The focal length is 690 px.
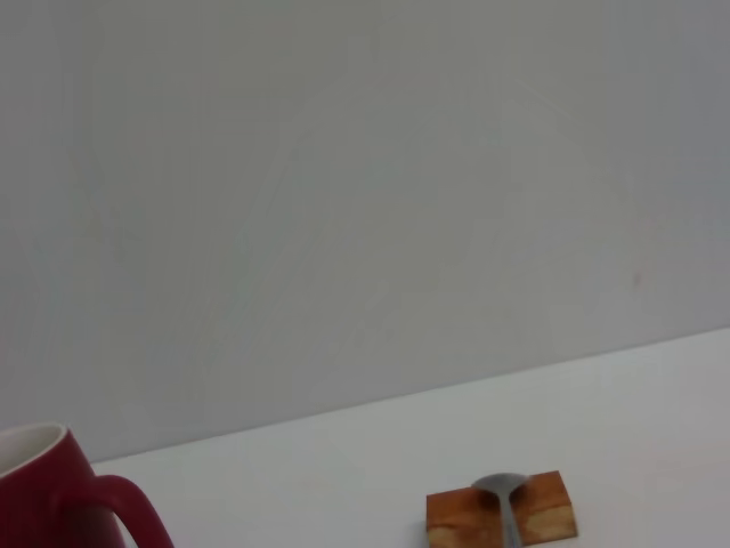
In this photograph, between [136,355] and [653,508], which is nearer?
[653,508]

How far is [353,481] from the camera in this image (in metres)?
0.385

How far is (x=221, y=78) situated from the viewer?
44.9 cm

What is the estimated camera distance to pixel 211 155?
0.462 metres

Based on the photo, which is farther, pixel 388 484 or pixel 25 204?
pixel 25 204

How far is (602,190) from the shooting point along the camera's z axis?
46.2 cm

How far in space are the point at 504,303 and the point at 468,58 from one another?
16.6cm

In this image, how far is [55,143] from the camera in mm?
465

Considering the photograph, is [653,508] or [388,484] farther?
[388,484]

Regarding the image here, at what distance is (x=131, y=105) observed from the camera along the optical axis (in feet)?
1.494

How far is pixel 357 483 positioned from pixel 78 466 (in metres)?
0.149

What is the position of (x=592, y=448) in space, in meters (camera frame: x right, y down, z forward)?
(0.113, 0.088, 0.356)

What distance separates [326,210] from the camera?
469 mm

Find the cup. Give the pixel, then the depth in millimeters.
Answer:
(51, 493), 273 millimeters

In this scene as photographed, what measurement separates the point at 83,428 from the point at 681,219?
1.475 ft

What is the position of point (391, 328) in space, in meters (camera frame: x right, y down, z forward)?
(0.014, 0.037, 0.490)

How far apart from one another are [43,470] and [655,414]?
0.988ft

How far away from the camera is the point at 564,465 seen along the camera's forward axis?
13.61 inches
